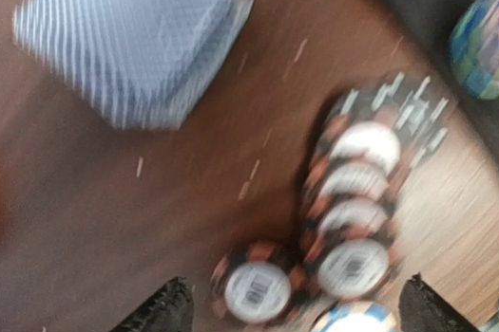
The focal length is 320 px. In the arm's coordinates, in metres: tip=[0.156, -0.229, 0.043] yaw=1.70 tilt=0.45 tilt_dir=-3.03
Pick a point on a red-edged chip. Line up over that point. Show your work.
Red-edged chip: pixel (259, 285)
Going straight down, the gripper lands at: (296, 264)
Gap right in the picture ≈ -0.015 m
Gap up in the picture ≈ -0.009 m
Picture right, in the arm's axes = (cos(yaw), sin(yaw)) = (cos(1.70), sin(1.70)) = (-0.129, 0.992)
Picture up, in the arm's axes = (-sin(yaw), cos(yaw)) = (-0.992, -0.129)
Move = gap right × picture right + gap up × picture up = -0.015 × (-0.129, 0.992) + (-0.009) × (-0.992, -0.129) = (0.011, -0.014) m
Target = tip + move = (0.156, -0.229) + (0.011, -0.014) = (0.167, -0.243) m
Length of the move = √(0.011² + (-0.014)²) = 0.018 m
Lined up before moving (within 0.02 m)? 0.018 < 0.02, so yes
